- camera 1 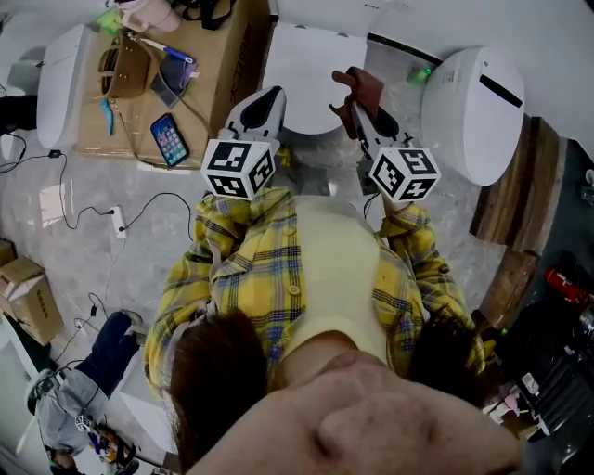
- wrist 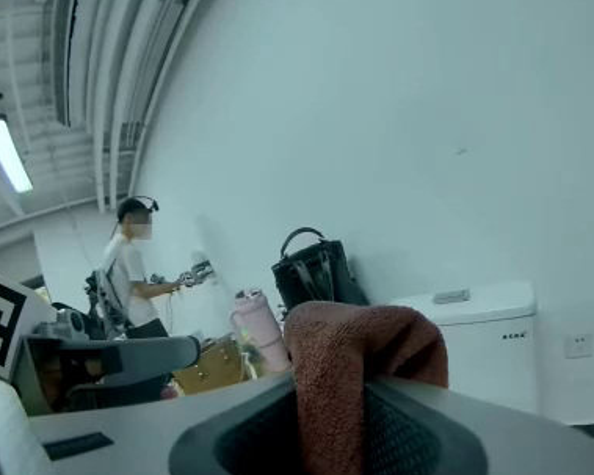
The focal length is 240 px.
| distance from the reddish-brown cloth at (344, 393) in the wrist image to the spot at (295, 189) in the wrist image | 90.7 cm |
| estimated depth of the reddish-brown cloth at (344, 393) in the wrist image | 8.3 cm |
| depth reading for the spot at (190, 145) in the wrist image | 153.0 cm |
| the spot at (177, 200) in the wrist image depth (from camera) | 187.3 cm |
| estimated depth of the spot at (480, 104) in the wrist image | 43.6 cm |
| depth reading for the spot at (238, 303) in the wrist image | 66.2 cm |
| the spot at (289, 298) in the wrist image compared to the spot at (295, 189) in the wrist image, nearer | The spot at (289, 298) in the wrist image |
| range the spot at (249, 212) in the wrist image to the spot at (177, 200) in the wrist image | 100.5 cm |
